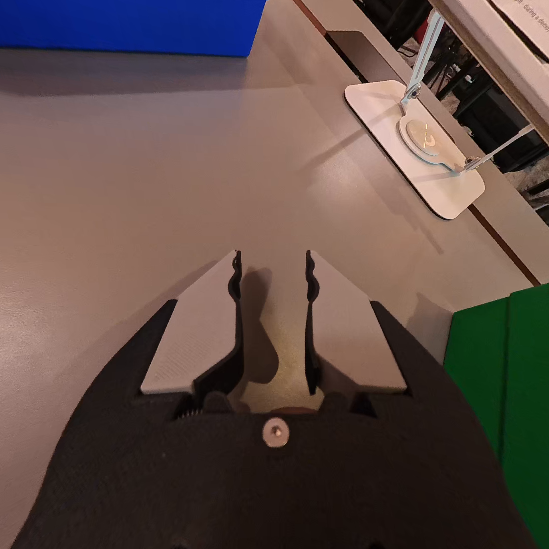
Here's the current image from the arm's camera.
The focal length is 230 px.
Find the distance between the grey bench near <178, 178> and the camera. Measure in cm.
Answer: 18.0 cm
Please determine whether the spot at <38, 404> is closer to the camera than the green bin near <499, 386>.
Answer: yes
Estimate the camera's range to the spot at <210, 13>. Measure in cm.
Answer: 20.5 cm
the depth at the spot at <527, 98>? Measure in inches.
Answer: 7.1 in
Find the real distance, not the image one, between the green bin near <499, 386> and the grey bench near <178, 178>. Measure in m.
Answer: 0.275 m
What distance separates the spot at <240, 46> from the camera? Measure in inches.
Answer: 9.7 in
